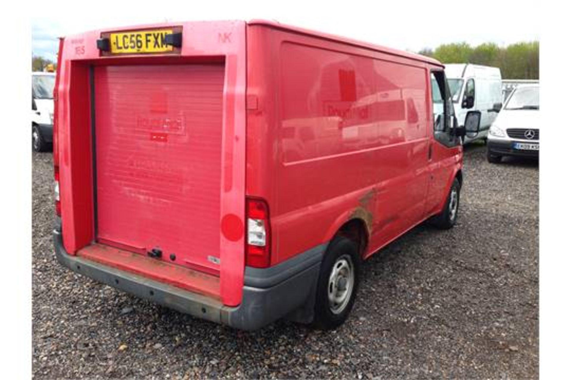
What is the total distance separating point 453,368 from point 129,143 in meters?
2.90

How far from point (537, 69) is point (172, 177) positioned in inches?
1400

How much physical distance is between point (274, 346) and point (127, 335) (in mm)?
1144

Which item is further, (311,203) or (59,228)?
(59,228)

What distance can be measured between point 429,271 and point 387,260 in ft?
1.56

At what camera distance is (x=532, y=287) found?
479 cm

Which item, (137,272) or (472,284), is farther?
(472,284)

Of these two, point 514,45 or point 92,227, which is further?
point 514,45

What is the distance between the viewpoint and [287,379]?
10.5ft

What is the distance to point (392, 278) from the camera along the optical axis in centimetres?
485

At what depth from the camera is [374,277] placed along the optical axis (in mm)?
4863

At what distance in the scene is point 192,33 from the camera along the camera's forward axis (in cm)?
297

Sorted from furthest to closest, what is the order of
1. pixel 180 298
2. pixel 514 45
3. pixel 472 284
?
1. pixel 514 45
2. pixel 472 284
3. pixel 180 298

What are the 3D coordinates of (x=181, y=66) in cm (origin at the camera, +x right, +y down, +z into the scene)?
(-71, -84, 324)

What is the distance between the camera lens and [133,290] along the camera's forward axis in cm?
341

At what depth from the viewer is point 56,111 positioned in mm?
3691

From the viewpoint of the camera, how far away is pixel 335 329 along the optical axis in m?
3.79

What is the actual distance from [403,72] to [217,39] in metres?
2.33

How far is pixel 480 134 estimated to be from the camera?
1502cm

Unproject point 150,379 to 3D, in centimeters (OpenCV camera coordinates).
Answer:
(-90, 126, 316)

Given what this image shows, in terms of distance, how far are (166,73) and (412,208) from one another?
9.77 feet

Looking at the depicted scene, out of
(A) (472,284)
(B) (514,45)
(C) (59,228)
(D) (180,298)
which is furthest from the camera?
(B) (514,45)

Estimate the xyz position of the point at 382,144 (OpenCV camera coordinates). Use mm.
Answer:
(847, -399, 4168)
